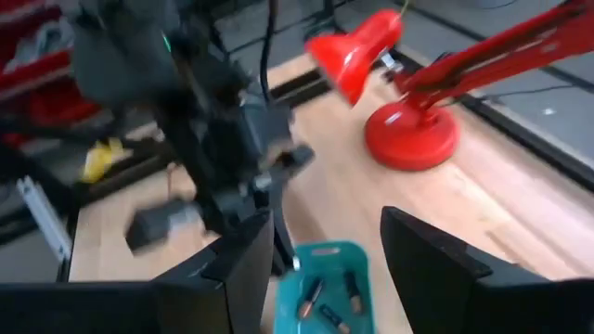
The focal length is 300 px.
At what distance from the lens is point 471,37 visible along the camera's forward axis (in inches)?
85.08

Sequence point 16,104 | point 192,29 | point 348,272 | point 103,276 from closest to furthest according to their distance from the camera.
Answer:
1. point 192,29
2. point 348,272
3. point 103,276
4. point 16,104

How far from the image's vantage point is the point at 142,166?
0.610 metres

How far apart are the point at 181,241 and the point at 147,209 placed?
0.316m

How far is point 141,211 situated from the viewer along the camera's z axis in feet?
0.631

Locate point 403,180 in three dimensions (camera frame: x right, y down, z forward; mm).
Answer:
(155, 18, 460)

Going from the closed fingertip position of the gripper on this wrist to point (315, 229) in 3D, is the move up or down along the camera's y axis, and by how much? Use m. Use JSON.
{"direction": "down", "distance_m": 0.071}

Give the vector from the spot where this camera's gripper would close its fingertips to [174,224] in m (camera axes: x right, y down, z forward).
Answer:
(-0.095, 0.019, 0.089)

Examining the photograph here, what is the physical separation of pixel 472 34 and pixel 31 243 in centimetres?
263.4

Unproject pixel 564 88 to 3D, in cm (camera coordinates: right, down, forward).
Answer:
(142.2, -43.6, 161.5)

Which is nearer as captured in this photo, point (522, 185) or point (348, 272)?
point (348, 272)

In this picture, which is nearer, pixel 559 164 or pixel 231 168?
pixel 231 168

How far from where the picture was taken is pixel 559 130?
1.458 m

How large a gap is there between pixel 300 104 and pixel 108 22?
0.472 meters

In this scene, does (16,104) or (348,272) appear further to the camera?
(16,104)

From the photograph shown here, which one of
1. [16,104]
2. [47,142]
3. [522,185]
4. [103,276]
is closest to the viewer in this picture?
[522,185]

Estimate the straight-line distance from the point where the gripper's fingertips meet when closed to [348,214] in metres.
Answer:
0.344

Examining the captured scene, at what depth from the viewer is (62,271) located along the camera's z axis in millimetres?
505

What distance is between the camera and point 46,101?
196.9 cm

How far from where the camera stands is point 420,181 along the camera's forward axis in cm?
45.1

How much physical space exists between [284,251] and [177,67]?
0.540 feet

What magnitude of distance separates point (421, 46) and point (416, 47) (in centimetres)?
4.0

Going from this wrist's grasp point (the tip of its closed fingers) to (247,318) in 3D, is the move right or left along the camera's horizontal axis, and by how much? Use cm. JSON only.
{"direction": "left", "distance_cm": 2.4}

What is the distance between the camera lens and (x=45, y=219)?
52.1 cm

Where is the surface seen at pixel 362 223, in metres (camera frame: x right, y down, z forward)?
(0.086, 0.078, 0.430)

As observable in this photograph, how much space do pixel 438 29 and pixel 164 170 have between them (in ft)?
8.070

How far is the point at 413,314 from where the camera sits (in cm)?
8.2
